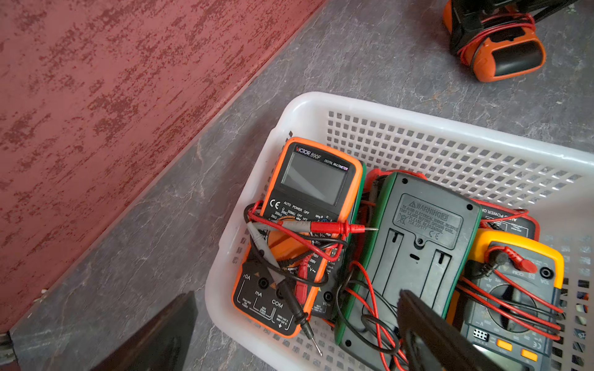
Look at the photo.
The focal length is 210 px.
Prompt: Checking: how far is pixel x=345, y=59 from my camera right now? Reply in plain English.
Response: The scene depth at pixel x=345, y=59 is 16 inches.

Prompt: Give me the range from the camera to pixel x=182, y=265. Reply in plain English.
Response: Along the camera's viewing axis, pixel x=182, y=265 is 13 inches out.

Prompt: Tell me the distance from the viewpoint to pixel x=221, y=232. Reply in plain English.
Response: The image puts pixel x=221, y=232 at a depth of 13 inches.

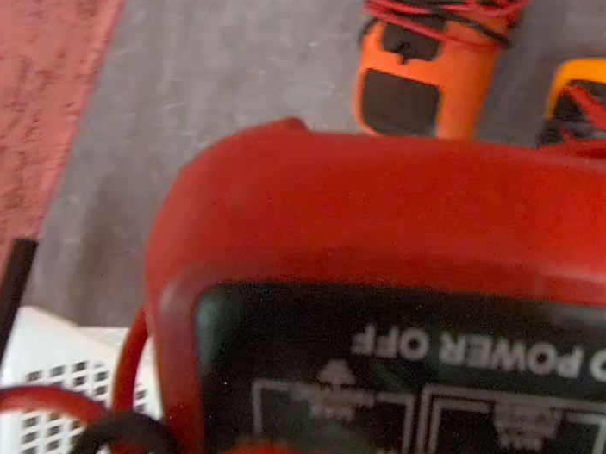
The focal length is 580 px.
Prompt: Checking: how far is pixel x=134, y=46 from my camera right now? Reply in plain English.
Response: The scene depth at pixel x=134, y=46 is 21 inches.

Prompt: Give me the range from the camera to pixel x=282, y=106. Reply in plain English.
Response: Along the camera's viewing axis, pixel x=282, y=106 is 17 inches out.

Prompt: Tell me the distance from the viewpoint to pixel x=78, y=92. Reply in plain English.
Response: The image puts pixel x=78, y=92 at a depth of 24 inches.

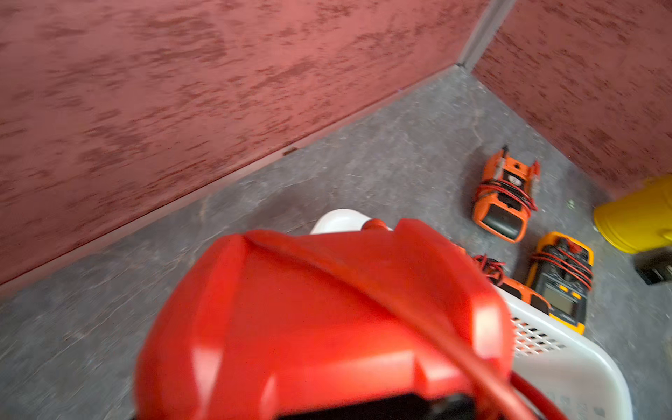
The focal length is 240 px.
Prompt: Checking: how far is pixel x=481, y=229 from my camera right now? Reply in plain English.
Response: The scene depth at pixel x=481, y=229 is 16 inches.

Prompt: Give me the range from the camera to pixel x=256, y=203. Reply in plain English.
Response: Along the camera's viewing axis, pixel x=256, y=203 is 15 inches out.

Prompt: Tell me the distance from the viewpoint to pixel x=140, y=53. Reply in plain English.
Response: The image puts pixel x=140, y=53 at a depth of 9 inches.

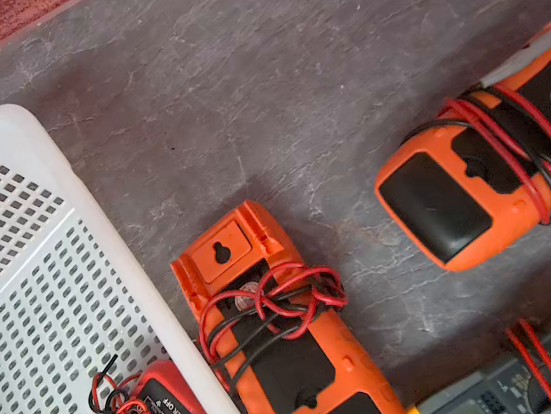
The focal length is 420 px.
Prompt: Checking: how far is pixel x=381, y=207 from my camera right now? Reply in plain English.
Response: The scene depth at pixel x=381, y=207 is 12 inches.

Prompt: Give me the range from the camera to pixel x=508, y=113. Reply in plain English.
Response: Along the camera's viewing axis, pixel x=508, y=113 is 11 inches out.

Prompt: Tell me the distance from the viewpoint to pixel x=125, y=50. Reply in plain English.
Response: The image puts pixel x=125, y=50 at a depth of 15 inches.

